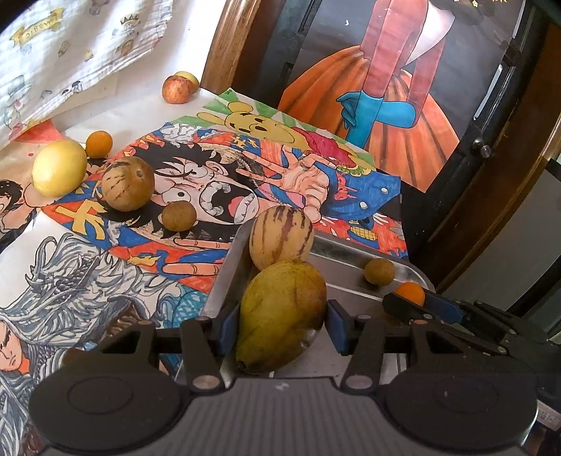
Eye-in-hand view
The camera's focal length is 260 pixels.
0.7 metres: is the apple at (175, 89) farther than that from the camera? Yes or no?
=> no
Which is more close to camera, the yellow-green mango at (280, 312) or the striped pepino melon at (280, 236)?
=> The yellow-green mango.
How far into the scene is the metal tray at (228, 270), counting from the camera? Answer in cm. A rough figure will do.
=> Roughly 18 centimetres from the viewpoint.
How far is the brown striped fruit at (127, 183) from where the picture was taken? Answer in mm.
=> Somewhere near 173 millimetres.
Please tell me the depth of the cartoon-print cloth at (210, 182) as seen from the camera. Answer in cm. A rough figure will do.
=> Around 27 centimetres.
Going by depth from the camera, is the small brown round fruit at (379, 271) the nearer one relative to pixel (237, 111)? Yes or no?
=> yes
